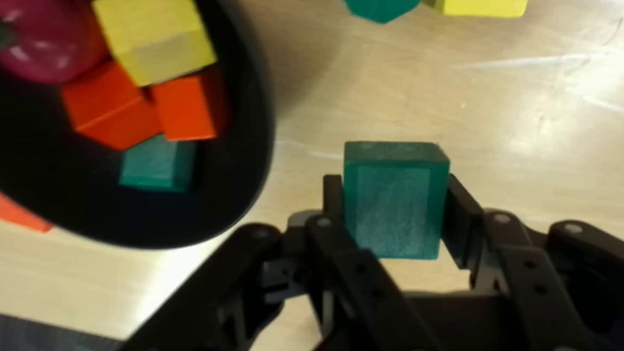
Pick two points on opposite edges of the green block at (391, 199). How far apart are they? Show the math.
Actual size ~ 3.7 cm
Opposite edges: (343, 198), (444, 201)
Size in pixels = sqrt((444 - 343)**2 + (201 - 198)**2) = 101 px
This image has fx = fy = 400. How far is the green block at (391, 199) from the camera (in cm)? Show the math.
Distance = focal length * actual size / size in pixels = 400 * 3.7 / 101 = 14.7 cm
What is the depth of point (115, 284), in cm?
35.1
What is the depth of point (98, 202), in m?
0.232
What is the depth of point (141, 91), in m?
0.197
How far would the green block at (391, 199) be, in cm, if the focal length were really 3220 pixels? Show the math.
Distance = focal length * actual size / size in pixels = 3220 * 3.7 / 101 = 118.0 cm
